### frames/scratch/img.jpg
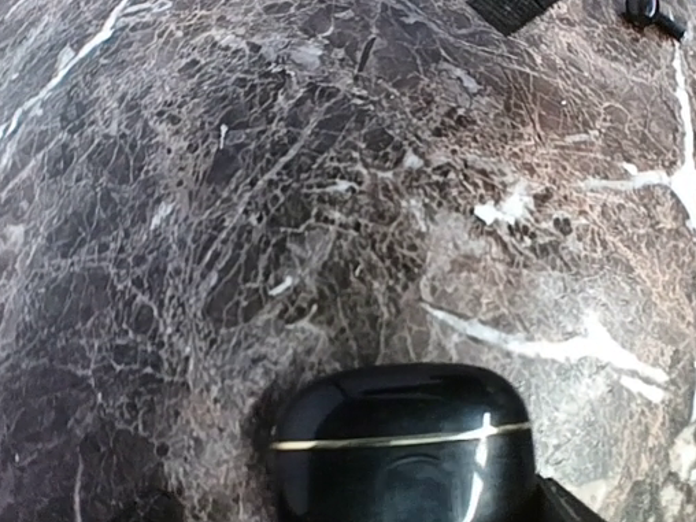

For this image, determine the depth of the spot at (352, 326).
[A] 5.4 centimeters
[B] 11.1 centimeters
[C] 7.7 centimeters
B
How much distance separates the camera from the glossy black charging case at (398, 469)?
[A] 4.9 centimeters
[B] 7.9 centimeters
B
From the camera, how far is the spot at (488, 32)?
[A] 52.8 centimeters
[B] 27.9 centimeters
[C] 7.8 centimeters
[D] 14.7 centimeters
D
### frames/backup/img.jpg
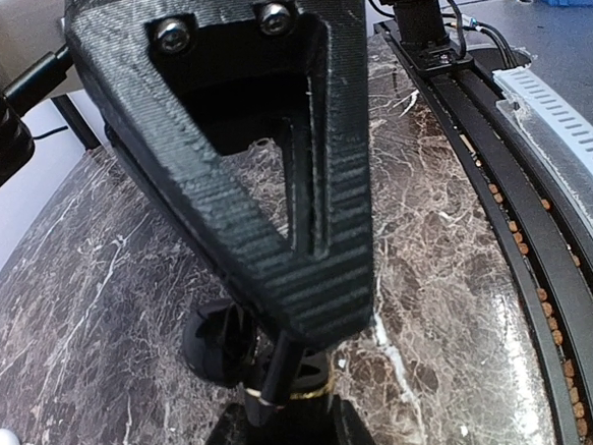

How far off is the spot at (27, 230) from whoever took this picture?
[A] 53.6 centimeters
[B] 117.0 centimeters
A
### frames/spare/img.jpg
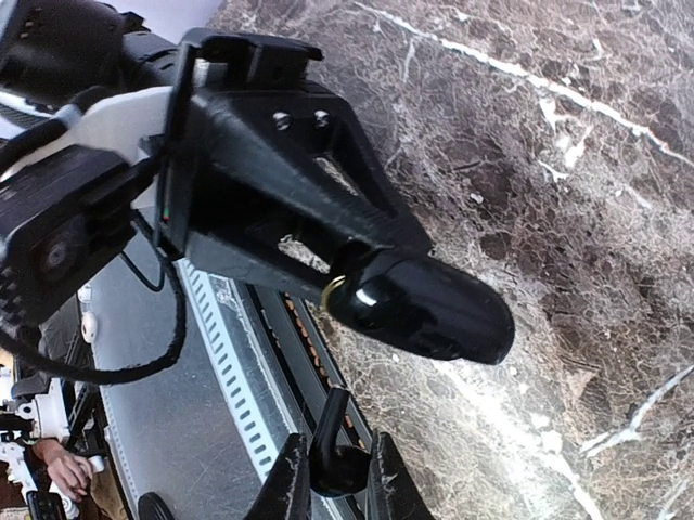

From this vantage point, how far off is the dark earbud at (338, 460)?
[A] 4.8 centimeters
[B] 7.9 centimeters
B
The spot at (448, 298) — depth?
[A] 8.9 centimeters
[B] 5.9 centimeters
A
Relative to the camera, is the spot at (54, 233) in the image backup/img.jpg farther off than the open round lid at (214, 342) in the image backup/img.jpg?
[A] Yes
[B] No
A
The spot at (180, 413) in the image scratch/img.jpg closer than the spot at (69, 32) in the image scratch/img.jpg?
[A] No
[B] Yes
B
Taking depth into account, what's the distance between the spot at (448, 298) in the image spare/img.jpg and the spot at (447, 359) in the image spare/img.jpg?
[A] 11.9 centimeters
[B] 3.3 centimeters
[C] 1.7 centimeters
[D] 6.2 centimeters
C
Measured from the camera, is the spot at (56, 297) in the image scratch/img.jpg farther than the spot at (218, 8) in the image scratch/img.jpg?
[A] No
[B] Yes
A
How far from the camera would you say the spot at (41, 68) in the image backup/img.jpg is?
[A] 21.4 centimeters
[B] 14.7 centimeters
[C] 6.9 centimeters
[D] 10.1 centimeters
C
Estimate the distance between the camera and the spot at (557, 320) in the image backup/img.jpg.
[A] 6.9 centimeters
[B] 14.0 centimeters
B
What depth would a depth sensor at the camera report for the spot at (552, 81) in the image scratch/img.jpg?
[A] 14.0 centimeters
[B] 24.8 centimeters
A
